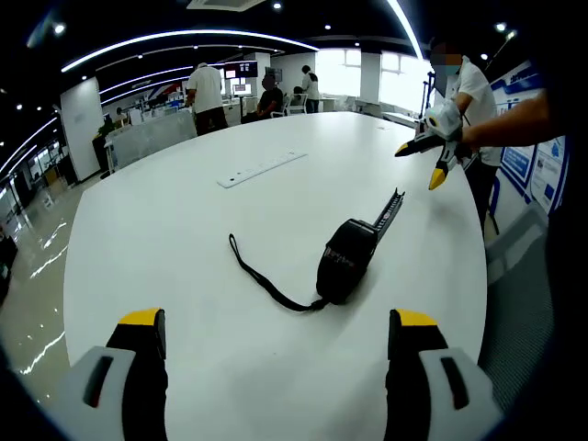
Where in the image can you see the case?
(344, 260)

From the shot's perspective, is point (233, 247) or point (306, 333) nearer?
point (306, 333)

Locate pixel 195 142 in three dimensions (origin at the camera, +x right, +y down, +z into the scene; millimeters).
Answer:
(-448, -406, 822)

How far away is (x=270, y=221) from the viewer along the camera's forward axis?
0.346 meters

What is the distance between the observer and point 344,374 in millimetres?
153

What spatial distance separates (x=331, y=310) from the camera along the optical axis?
0.710ft

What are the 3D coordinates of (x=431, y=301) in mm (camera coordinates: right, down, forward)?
(213, 112, 207)

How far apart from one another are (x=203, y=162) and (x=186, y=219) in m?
0.324

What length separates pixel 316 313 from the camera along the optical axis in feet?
0.701

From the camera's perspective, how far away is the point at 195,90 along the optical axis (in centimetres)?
211.6

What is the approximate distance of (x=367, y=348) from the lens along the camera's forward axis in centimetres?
17.3

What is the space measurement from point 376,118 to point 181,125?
191.0 cm

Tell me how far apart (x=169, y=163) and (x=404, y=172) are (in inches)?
33.92

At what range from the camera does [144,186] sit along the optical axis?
479mm

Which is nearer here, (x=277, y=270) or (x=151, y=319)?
(x=151, y=319)

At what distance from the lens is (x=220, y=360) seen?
0.164 metres

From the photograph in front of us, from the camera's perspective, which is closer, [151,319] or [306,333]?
[151,319]

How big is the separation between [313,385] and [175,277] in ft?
0.770
